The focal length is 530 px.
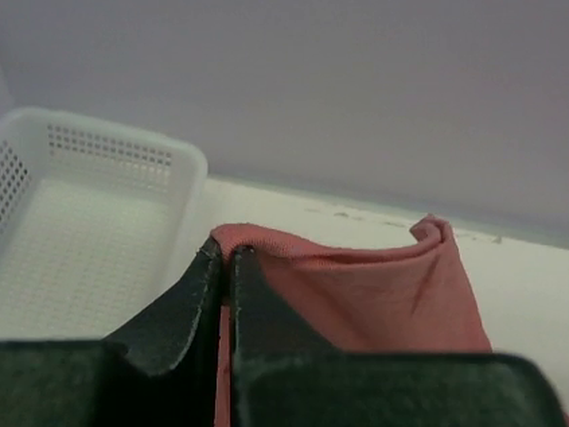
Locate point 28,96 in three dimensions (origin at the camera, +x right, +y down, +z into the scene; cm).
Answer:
(-34.3, -15.7, 67.3)

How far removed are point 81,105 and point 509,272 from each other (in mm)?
630

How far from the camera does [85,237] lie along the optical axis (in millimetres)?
662

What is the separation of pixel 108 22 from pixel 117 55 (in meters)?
0.047

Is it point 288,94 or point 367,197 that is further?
point 367,197

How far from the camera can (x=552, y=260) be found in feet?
2.548

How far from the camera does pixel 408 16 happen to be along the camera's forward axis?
518 millimetres

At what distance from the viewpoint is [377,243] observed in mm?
742

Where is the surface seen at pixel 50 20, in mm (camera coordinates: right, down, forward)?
(-265, -217, 565)

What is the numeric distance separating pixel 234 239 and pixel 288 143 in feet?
1.862

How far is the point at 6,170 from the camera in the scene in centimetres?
63.0

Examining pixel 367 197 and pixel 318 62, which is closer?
pixel 318 62

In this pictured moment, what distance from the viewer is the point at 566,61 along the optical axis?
0.547m

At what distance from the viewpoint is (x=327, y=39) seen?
55.1 cm

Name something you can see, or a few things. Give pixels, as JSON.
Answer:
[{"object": "white mesh basket", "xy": [70, 221]}]

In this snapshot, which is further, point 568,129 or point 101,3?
point 568,129

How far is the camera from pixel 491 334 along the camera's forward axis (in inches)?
27.50

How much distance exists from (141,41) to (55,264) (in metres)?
0.293
